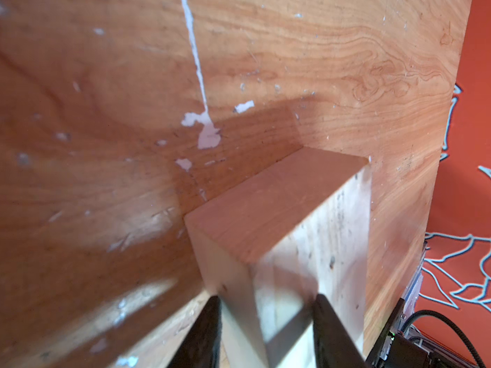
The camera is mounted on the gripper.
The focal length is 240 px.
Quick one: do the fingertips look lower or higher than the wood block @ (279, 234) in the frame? lower
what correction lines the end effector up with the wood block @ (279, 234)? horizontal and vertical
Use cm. right 0.4, then up 4.0
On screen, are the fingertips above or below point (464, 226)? below
